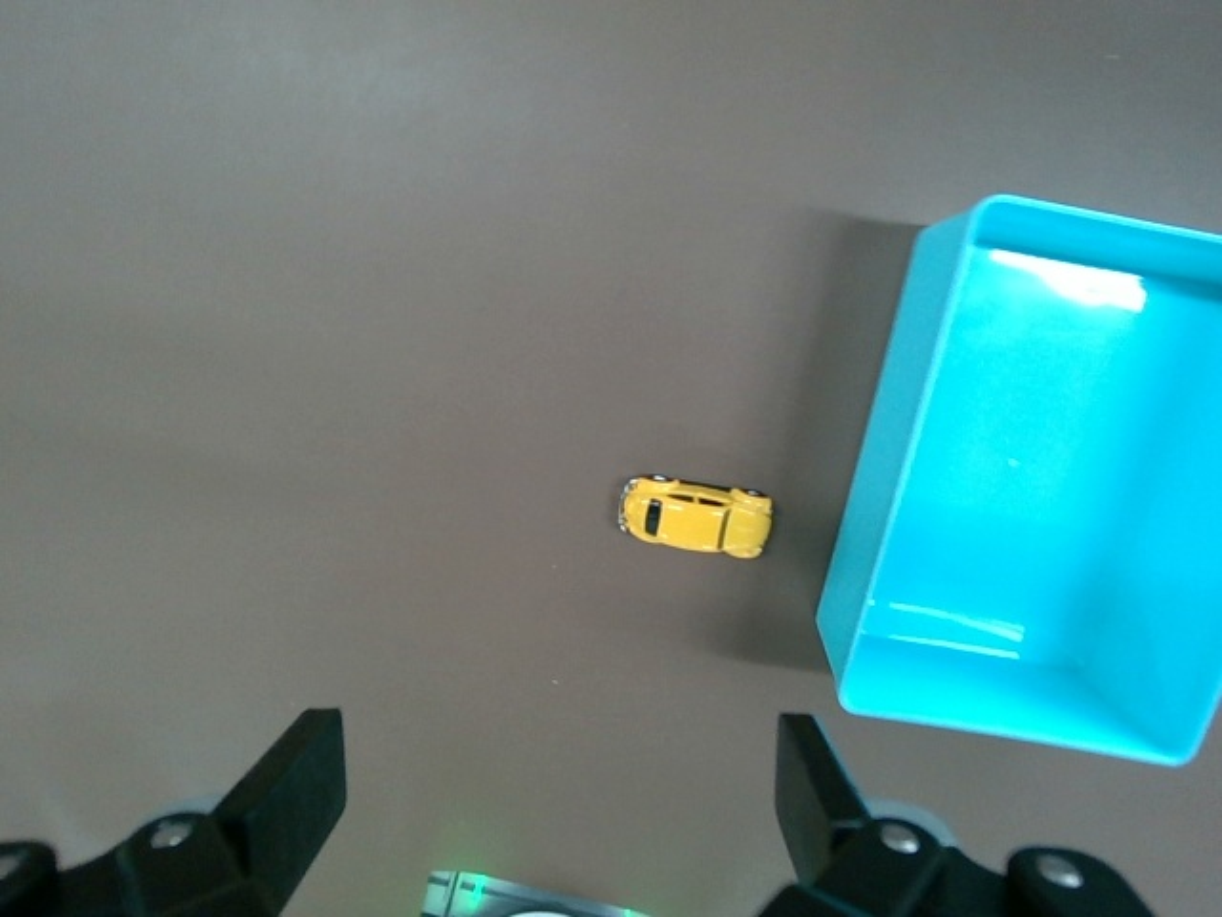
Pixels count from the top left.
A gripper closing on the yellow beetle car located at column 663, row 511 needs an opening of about 4.5 cm.
